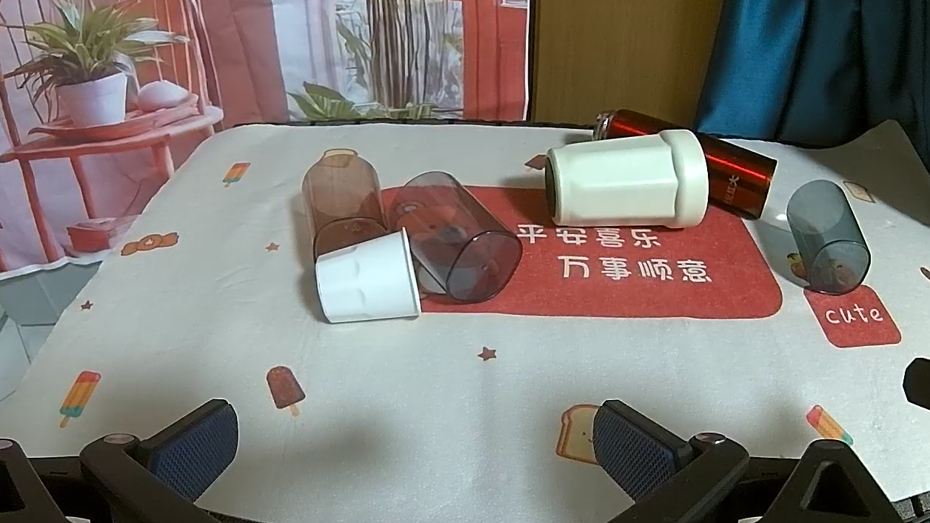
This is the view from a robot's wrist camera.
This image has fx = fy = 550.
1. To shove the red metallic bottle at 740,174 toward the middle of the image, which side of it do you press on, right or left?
right
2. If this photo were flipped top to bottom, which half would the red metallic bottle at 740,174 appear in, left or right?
right
